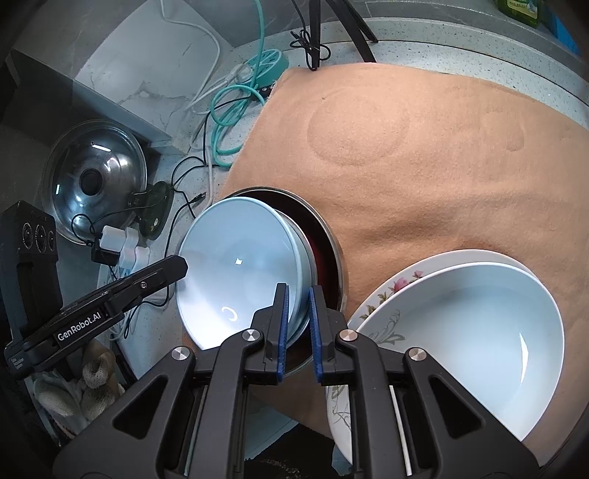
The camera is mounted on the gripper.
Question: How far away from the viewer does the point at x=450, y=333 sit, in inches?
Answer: Depth: 5.3 inches.

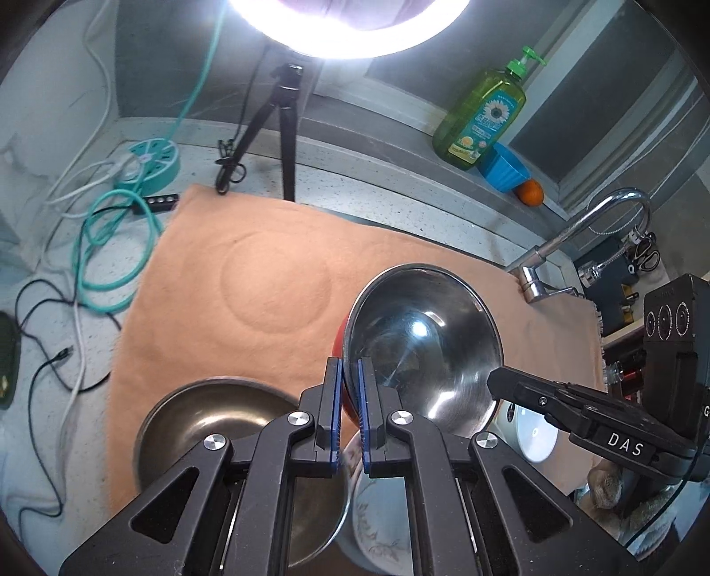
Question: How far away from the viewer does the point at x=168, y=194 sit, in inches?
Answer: Depth: 11.5 inches.

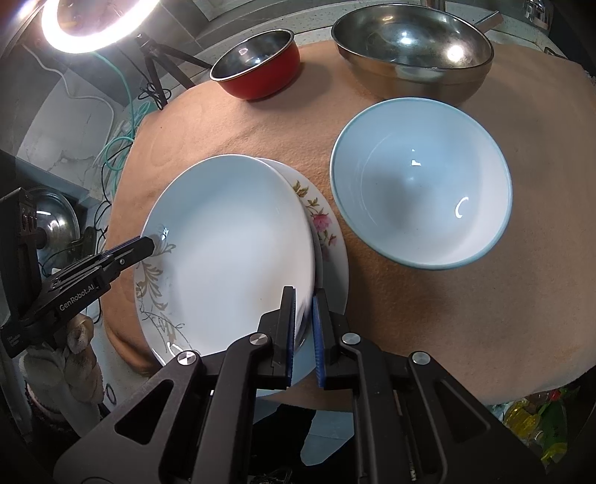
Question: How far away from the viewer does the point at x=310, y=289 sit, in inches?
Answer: Depth: 4.6 inches.

